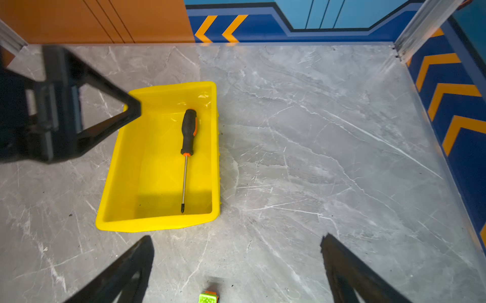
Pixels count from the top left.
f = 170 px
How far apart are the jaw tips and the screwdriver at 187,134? About 0.283 m.
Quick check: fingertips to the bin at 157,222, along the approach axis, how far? About 0.107 m.
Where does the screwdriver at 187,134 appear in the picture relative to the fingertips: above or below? Above.
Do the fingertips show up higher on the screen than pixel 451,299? Yes.
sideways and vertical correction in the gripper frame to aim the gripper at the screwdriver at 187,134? 0.105 m left and 0.041 m down.
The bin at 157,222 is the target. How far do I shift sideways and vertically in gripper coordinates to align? 0.115 m left and 0.105 m down.
